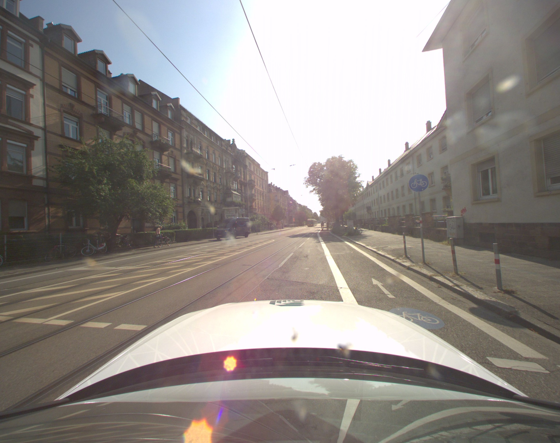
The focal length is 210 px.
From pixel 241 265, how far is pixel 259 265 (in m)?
0.73

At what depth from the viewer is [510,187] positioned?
7.07 metres

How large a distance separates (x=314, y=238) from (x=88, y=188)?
1668cm

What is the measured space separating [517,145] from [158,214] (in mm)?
20379

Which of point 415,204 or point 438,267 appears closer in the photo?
point 438,267

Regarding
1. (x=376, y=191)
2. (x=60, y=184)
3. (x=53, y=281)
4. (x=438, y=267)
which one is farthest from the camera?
(x=376, y=191)

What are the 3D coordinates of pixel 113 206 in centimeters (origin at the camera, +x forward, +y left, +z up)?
(1483, 1208, 93)

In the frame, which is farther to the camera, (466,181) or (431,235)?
(431,235)

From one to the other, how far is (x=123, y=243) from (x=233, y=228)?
10.9 metres

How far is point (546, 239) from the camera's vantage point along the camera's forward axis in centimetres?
598

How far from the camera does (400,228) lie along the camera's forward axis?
701 inches

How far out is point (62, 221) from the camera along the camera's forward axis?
53.1 ft

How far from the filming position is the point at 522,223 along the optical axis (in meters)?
6.67

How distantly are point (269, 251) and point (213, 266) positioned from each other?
13.6ft

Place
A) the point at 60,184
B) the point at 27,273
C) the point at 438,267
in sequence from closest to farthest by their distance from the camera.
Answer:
the point at 438,267 → the point at 27,273 → the point at 60,184

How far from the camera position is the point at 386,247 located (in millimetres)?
10395

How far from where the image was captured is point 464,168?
368 inches

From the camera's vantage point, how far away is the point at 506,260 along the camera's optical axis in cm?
609

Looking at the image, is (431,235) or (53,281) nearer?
(53,281)

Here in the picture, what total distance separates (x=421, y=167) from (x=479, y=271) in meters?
25.9

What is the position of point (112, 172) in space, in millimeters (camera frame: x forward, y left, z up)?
(15104, 12397, 3368)

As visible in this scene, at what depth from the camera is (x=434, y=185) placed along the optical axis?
23674 mm

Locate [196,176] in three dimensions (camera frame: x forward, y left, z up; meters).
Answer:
(31.35, 13.13, 6.49)
